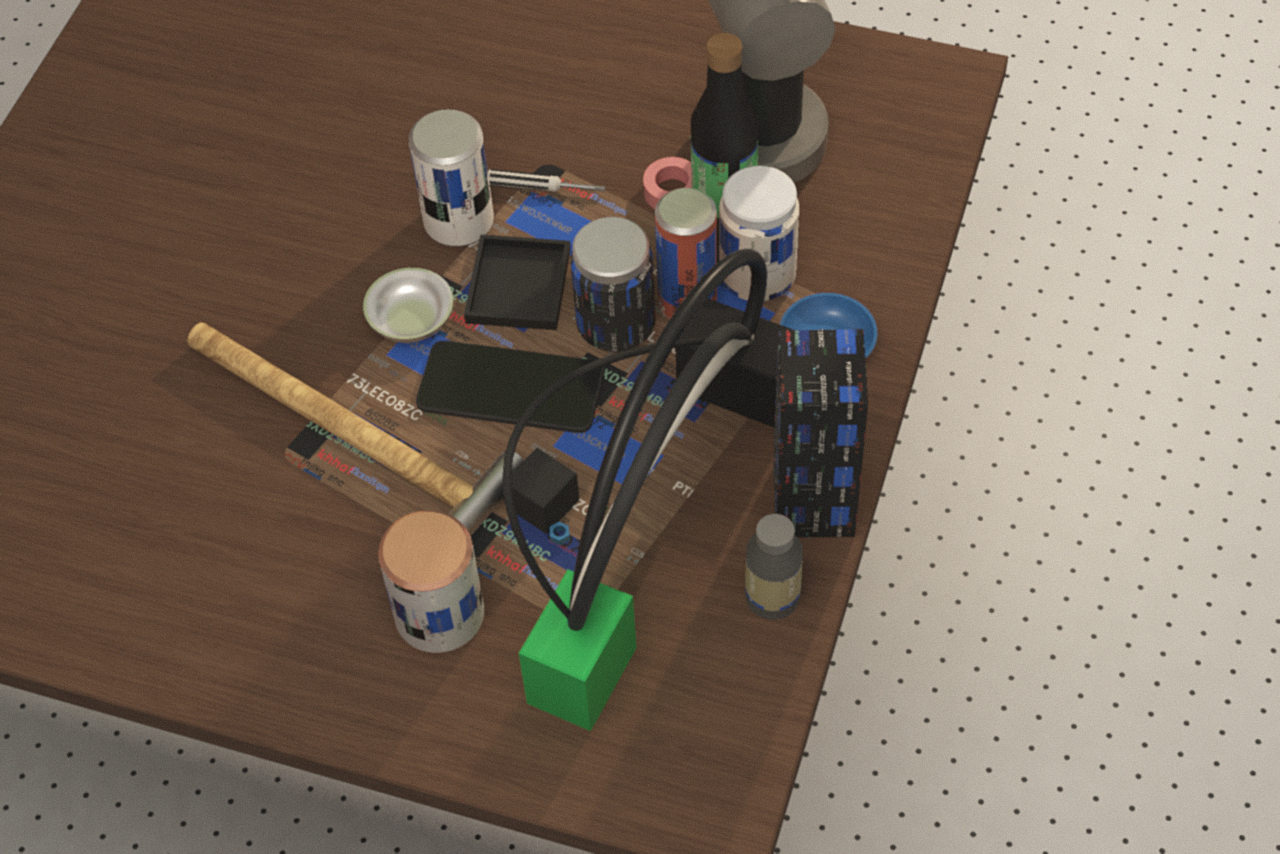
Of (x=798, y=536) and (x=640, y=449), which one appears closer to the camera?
(x=640, y=449)

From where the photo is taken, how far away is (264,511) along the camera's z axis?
1.818 metres

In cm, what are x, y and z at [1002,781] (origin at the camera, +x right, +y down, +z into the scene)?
(40.4, 39.5, 235.8)

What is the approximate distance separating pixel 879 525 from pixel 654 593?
2.746ft

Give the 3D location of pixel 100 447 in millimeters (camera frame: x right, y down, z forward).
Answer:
(-475, 18, 1861)

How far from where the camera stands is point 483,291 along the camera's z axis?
1.942 m

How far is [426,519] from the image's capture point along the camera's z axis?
1.679 metres

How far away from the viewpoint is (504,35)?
83.82 inches

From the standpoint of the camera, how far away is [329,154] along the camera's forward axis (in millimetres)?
2047

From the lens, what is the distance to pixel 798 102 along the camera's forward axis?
1.965m

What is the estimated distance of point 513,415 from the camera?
1856 mm

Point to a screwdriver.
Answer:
(533, 181)

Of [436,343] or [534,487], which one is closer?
[534,487]

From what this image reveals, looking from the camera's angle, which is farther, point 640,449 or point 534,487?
point 534,487

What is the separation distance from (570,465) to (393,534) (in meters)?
0.217

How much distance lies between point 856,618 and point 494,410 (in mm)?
766

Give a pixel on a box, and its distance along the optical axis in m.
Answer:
(820, 430), 1.653 m

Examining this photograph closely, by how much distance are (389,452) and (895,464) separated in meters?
0.943

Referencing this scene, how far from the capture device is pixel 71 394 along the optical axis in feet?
6.217
